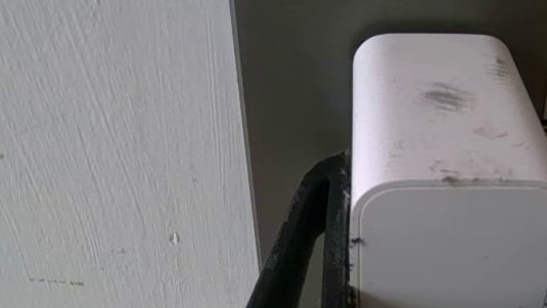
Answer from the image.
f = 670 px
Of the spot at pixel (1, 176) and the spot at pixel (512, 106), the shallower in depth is the spot at pixel (512, 106).
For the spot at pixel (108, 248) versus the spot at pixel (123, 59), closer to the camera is the spot at pixel (123, 59).
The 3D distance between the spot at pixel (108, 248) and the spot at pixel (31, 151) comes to 27 millimetres.
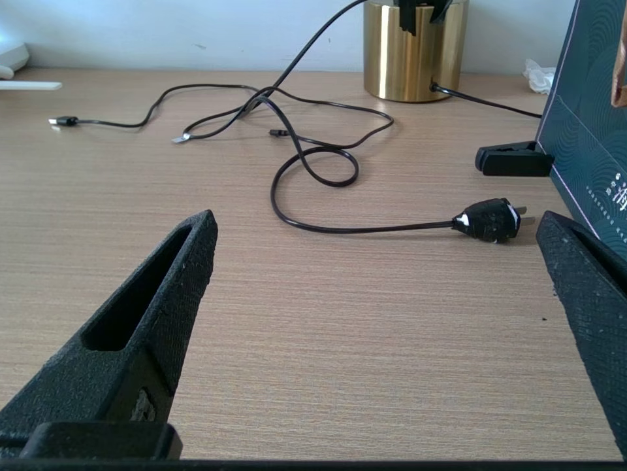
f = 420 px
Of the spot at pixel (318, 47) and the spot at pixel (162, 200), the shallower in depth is the spot at pixel (162, 200).
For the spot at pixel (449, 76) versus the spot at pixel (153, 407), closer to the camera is the spot at pixel (153, 407).
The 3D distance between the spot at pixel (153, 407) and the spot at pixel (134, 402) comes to 8 millimetres.
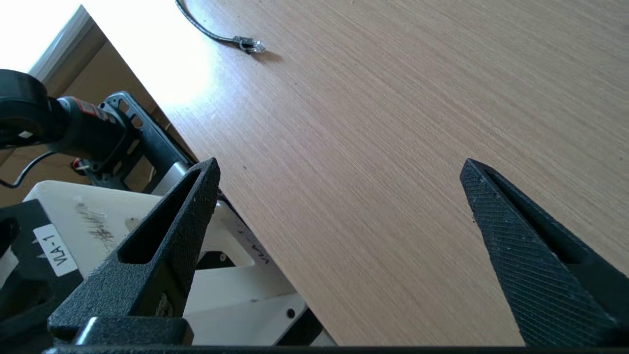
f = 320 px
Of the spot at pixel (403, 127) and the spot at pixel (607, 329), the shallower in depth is the spot at pixel (607, 329).
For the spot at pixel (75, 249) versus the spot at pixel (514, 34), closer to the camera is the spot at pixel (75, 249).
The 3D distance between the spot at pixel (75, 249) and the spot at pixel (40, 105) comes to 322 millimetres.
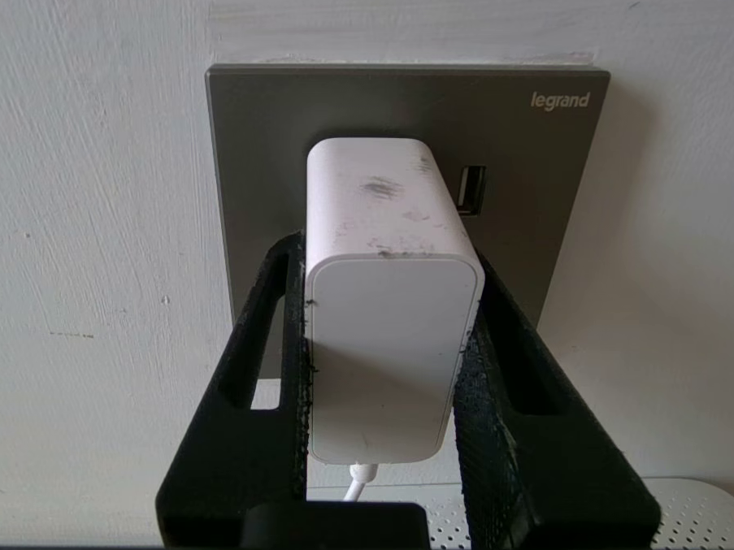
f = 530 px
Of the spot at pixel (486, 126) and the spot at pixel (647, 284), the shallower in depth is the spot at pixel (486, 126).
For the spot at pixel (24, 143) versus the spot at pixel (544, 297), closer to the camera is the spot at pixel (24, 143).
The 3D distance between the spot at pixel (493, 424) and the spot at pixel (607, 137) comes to 86 millimetres.
